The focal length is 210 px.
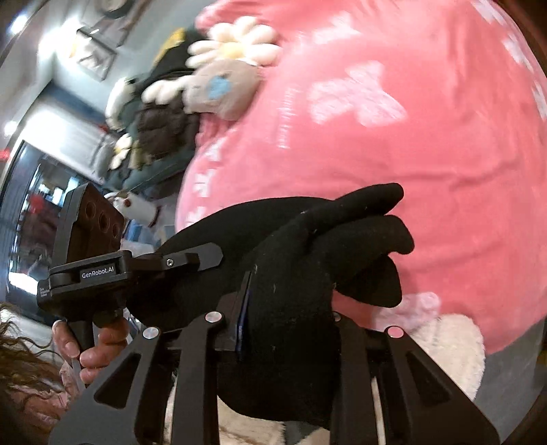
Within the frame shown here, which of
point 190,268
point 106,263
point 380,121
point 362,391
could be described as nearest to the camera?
point 362,391

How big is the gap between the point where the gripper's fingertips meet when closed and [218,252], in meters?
0.051

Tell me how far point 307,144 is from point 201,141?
685 millimetres

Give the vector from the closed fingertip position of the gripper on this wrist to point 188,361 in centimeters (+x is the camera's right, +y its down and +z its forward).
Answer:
(-3.0, 1.1, -7.3)

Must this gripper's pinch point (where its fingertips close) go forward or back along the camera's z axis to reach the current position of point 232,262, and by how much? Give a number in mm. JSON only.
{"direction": "forward", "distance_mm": 25}

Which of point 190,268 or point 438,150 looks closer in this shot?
point 190,268

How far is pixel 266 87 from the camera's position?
27.52 inches

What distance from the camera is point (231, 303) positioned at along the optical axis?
96mm

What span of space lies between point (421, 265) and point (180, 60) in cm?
136.6

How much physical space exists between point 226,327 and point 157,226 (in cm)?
201.7

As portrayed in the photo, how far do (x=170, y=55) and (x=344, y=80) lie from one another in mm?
1105

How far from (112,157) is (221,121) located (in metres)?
2.073

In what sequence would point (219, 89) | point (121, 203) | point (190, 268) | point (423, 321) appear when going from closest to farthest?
point (190, 268) → point (423, 321) → point (219, 89) → point (121, 203)

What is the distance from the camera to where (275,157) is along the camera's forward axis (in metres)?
0.473

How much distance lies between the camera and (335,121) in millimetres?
400

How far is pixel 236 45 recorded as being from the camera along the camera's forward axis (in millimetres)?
833

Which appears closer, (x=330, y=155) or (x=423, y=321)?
(x=423, y=321)

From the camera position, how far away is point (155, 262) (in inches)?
4.77

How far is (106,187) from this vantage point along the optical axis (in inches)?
79.80

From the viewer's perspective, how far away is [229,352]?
6.8 cm

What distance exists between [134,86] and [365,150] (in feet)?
6.955

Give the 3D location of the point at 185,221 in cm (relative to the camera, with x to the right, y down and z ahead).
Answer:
(-31.8, -0.1, 71.5)

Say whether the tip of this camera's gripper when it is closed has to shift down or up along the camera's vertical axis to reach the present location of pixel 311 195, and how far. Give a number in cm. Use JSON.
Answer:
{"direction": "up", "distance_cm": 8.5}

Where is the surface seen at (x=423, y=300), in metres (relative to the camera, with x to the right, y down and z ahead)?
(0.213, 0.111, 0.225)

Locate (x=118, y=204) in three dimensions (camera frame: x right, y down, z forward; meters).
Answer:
(-1.421, -0.164, 1.535)

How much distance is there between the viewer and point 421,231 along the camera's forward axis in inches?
9.94
